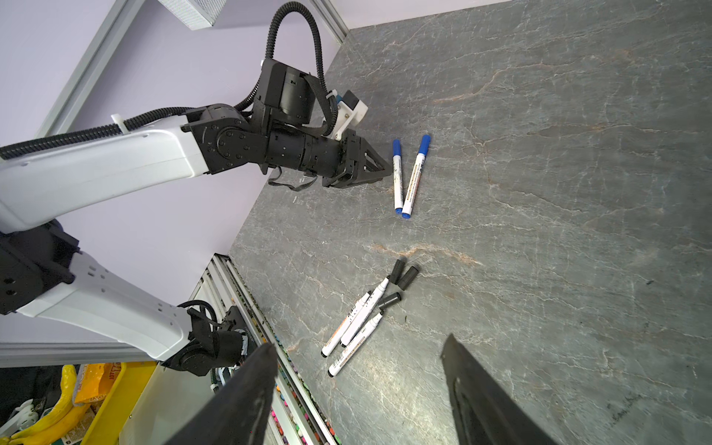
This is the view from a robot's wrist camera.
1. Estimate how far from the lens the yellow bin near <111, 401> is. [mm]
Roughly 667 millimetres.
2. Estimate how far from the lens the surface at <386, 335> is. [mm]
Roughly 360 millimetres.
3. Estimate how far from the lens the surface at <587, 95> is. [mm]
Roughly 312 millimetres.
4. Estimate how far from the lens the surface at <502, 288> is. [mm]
Roughly 296 millimetres.
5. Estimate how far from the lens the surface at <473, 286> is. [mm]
Roughly 316 millimetres.
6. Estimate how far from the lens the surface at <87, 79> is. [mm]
Roughly 455 millimetres.
